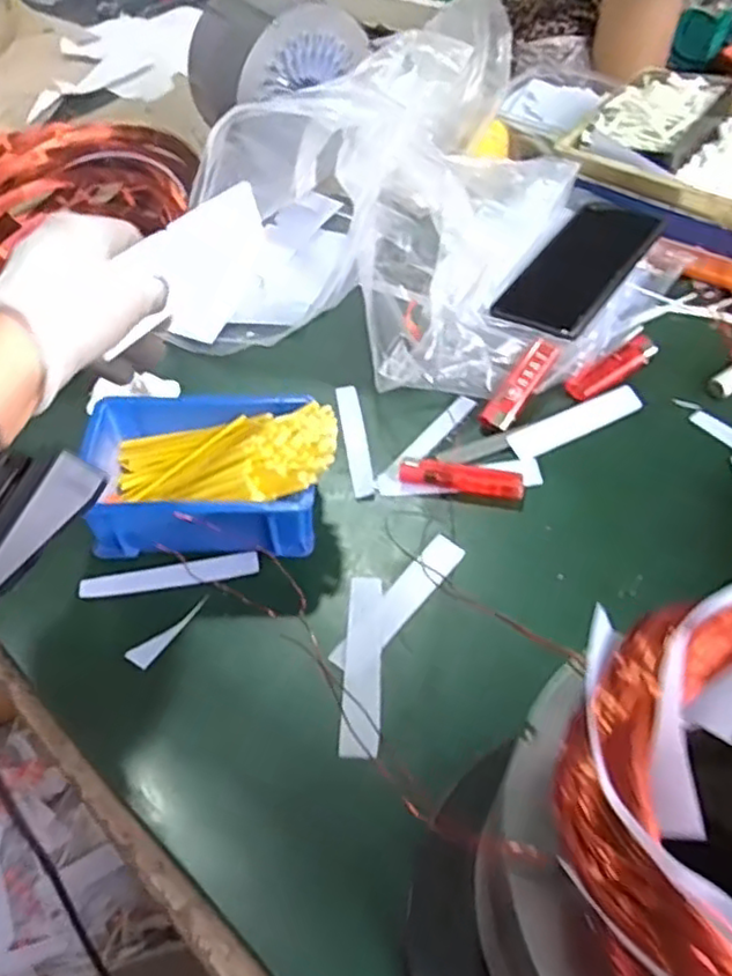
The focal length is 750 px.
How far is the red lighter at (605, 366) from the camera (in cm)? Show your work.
Edges: (569, 396), (653, 342)
Real size: about 7.5 cm
Size in the image = sqrt((653 - 569)^2 + (396 - 342)^2) = 100 px
Distance = focal length * real size / size in the image = 750 * 7.5 / 100 = 56.2 cm
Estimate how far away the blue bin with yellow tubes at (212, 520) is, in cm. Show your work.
Edges: (83, 515), (314, 515)
Real size: about 14.8 cm
Size in the image = 314 - 83 = 231 px
Distance = focal length * real size / size in the image = 750 * 14.8 / 231 = 48.1 cm
